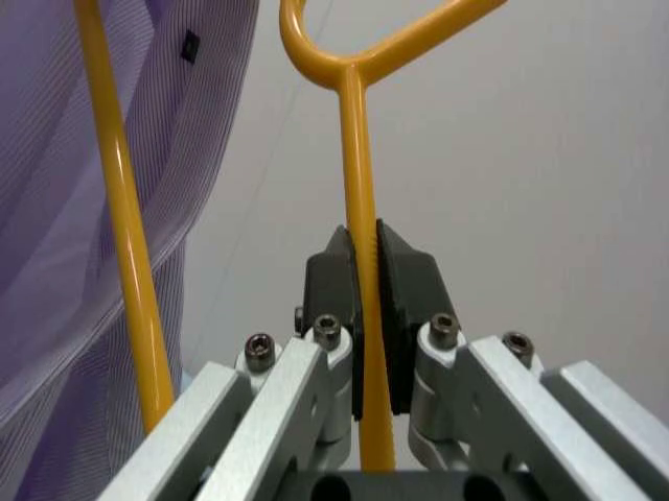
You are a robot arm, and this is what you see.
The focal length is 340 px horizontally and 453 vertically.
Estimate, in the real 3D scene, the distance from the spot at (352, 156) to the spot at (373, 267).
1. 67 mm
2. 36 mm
2.
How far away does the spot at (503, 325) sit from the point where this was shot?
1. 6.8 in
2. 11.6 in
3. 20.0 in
3.
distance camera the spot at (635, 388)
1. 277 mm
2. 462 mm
2.
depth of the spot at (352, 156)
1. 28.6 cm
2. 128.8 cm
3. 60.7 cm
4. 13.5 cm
4.
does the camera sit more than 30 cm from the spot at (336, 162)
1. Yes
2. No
1.
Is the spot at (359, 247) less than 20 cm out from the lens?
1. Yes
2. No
1.
